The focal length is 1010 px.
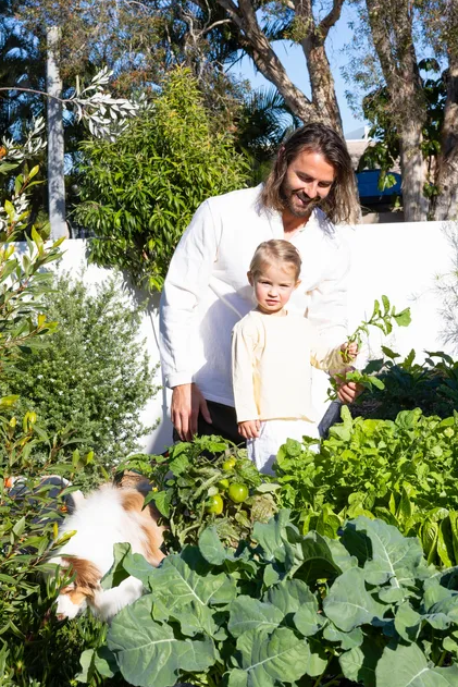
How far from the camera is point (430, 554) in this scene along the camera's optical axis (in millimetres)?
2331

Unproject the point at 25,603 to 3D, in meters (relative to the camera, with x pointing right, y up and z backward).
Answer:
(-0.73, -0.93, -3.58)

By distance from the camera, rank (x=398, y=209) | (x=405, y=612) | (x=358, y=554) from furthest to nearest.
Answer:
(x=398, y=209) > (x=358, y=554) > (x=405, y=612)

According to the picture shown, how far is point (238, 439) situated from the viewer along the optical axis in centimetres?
437

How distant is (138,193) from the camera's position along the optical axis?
7.90 meters

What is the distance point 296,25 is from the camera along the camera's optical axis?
15.7 metres

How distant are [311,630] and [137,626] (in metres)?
0.32

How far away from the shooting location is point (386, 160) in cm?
1994

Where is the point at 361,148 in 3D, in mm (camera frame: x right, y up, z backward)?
(4094, 6006, -31155)

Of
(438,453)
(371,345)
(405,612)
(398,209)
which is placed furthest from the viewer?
(398,209)

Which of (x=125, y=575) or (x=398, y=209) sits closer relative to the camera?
(x=125, y=575)

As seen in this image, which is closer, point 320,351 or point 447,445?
point 447,445

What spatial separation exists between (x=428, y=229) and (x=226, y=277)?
13.5 ft

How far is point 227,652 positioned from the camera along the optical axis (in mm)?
1888

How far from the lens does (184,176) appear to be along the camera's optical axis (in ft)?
26.1

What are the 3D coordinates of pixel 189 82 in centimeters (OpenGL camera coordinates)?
(-35, 230, -889)

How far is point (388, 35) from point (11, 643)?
518 inches

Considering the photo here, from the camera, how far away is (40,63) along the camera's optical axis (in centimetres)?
2270

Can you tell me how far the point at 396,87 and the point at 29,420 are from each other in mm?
13587

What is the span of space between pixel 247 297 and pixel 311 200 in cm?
51

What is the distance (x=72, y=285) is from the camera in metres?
7.86

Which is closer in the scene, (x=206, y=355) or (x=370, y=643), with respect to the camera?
(x=370, y=643)

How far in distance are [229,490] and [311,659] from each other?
1.20m
